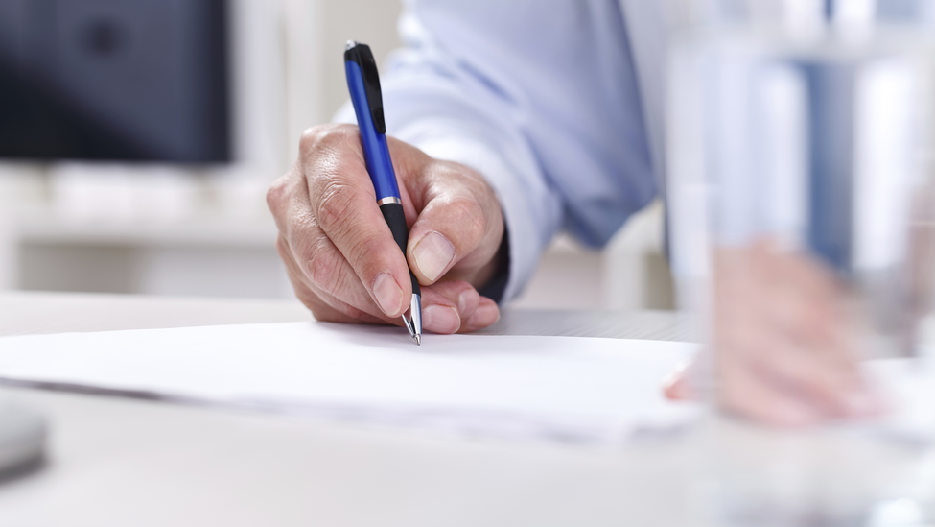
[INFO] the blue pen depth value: 48.7 centimeters
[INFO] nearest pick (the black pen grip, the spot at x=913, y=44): The spot at x=913, y=44
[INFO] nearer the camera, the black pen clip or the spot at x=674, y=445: The spot at x=674, y=445
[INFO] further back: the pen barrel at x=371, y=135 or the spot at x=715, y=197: The pen barrel at x=371, y=135
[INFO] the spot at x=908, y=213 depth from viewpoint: 27.2 centimeters
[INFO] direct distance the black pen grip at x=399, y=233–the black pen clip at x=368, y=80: 7.5 centimeters
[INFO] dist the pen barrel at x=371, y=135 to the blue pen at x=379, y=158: 1.2 centimeters
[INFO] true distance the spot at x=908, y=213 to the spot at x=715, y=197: 4.5 centimeters
